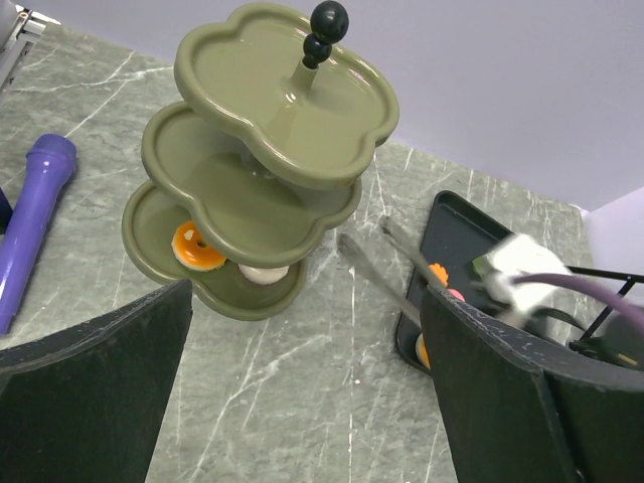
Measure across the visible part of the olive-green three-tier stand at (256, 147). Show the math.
Physical span ≈ 23.2 cm
Edges: (170, 106), (360, 197)
Span in pixels = √((360 - 170)² + (197 - 106)²) = 211 px
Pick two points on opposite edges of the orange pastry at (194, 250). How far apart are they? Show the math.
Physical span ≈ 6.6 cm
Edges: (176, 230), (212, 270)
Span in pixels = √((212 - 176)² + (270 - 230)²) = 54 px
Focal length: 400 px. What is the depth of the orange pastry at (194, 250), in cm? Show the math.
Distance = focal length × physical span / span in pixels = 400 × 6.6 / 54 = 48.9 cm
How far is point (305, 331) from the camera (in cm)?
53.7
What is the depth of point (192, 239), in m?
0.487
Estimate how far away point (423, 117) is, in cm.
71.3
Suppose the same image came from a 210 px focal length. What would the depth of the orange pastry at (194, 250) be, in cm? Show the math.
Distance = focal length × physical span / span in pixels = 210 × 6.6 / 54 = 25.7 cm
